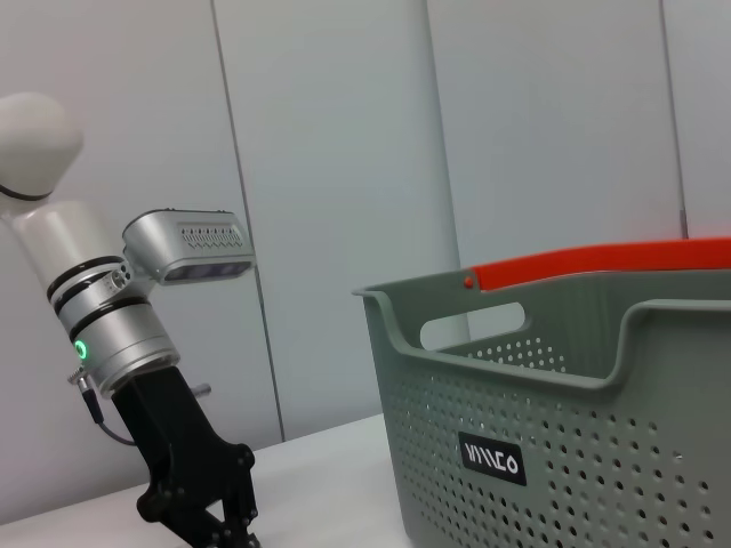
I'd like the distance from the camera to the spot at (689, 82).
55.0 centimeters

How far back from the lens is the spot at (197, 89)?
82.0 centimeters

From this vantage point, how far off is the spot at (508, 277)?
60.8 centimeters

